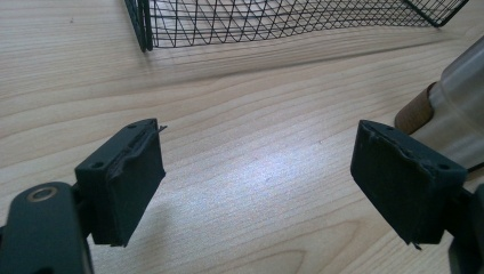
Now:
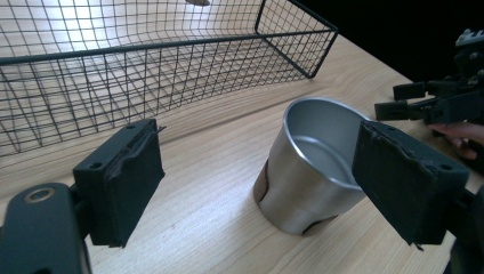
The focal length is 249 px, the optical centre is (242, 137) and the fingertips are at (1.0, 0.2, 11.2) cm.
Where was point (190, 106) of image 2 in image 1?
[316, 35]
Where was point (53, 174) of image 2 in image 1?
[199, 73]
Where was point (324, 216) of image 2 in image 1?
out of view
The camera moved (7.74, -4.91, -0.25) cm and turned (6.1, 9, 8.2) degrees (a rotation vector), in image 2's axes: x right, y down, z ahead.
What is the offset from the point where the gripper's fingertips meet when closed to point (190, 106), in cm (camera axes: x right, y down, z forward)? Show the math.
Same point in image 1: (316, 35)
Lens distortion: small
Without the rotation = (316, 35) rotated by (-6.1, -9, -8.2) degrees = (261, 61)
Shift in x = 261 - 190 = 71 px
Pixels from centre = 261 - 242 = 19 px
Depth = (focal length * move right - pixels from centre * move ahead) / shift = (249 * 7.74 - 19 * (-0.25)) / 71 = (1927.26 - (-4.75)) / 71 = 1932.01 / 71 = 27.2 cm
Right of the camera = (x - centre x) * depth / focal length = (190 - 242) * 27.2 / 249 = -5.7 cm
Down from the camera = (y - centre y) * depth / focal length = (106 - 137) * 27.2 / 249 = -3.4 cm
Offset = (right, down, depth) - fingertips = (-5.7, -3.4, 27.2) - (1.0, 0.2, 11.2) = (-6.7, -3.6, 16.0) cm
Between the fingers? no
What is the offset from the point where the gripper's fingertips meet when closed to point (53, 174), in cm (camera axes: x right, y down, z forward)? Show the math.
Same point in image 1: (199, 73)
Lens distortion: small
Without the rotation = (199, 73) rotated by (-6.1, -9, -8.2) degrees = (152, 108)
Shift in x = 152 - 53 = 99 px
Pixels from centre = 152 - 242 = -90 px
Depth = (focal length * move right - pixels from centre * move ahead) / shift = (249 * 7.74 - (-90) * (-0.25)) / 99 = (1927.26 - 22.5) / 99 = 1904.76 / 99 = 19.2 cm
Right of the camera ≈ -14.8 cm
Down from the camera ≈ 2.9 cm
Offset = (right, down, depth) - fingertips = (-14.8, 2.9, 19.2) - (1.0, 0.2, 11.2) = (-15.8, 2.7, 8.0) cm
Between the fingers? no
